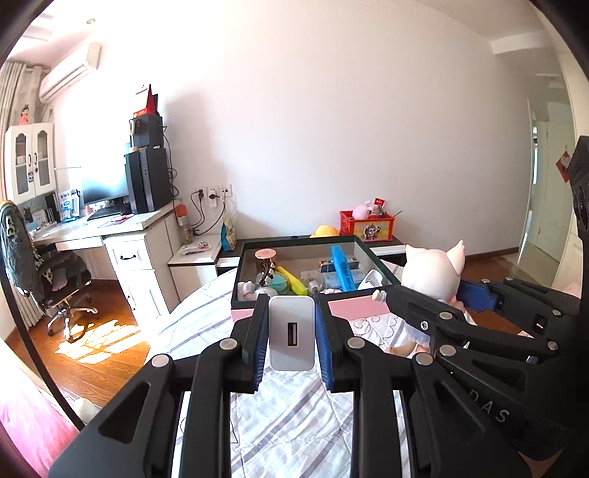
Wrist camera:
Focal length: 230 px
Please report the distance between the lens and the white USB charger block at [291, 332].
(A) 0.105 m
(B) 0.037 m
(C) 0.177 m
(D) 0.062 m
(A) 0.105 m
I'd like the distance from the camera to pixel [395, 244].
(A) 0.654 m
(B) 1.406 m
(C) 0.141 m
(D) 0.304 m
(B) 1.406 m
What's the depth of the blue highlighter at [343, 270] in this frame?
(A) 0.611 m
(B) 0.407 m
(B) 0.407 m
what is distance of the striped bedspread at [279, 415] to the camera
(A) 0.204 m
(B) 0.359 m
(A) 0.204 m
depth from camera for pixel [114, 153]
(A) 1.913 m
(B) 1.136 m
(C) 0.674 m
(B) 1.136 m
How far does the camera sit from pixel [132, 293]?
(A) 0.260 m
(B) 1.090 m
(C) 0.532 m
(B) 1.090 m
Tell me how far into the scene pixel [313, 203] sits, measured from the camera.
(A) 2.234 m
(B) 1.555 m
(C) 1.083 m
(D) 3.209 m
(B) 1.555 m
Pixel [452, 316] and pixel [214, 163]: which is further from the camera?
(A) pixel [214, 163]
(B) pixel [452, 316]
(A) pixel [214, 163]
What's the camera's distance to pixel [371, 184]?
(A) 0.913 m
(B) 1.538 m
(B) 1.538 m
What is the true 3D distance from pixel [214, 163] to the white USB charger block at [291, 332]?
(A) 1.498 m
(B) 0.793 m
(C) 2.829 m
(A) 1.498 m
